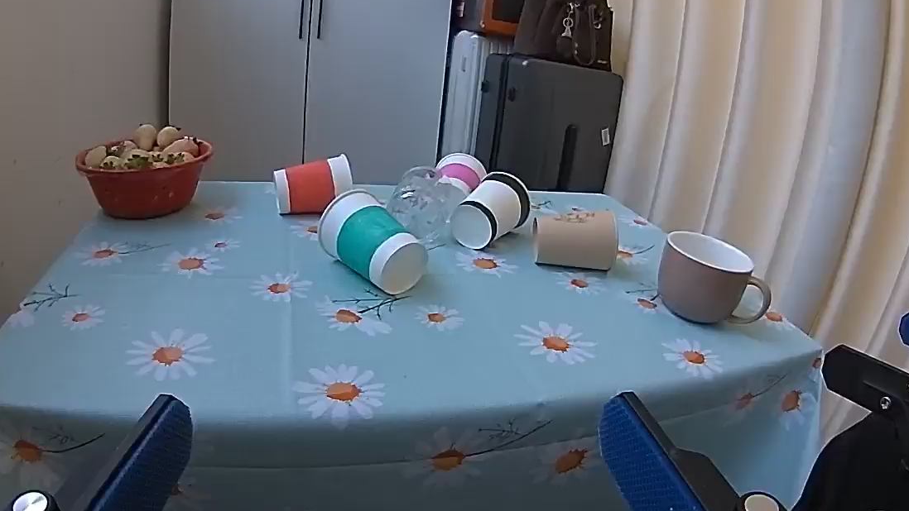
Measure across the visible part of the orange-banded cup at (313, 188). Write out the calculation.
True span ≈ 9.3 cm
Opposite edges: (277, 196), (352, 180)
Apparent span = √((352 − 277)² + (196 − 180)²) = 77 px
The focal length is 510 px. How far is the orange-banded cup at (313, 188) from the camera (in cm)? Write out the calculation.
Distance = focal length × true span ÷ apparent span = 510 × 9.3 ÷ 77 = 61.6 cm
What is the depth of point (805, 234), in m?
0.783
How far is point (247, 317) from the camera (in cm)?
41.0
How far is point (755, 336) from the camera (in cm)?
43.8
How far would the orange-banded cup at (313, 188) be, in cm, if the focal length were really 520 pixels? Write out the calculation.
Distance = focal length × true span ÷ apparent span = 520 × 9.3 ÷ 77 = 62.8 cm
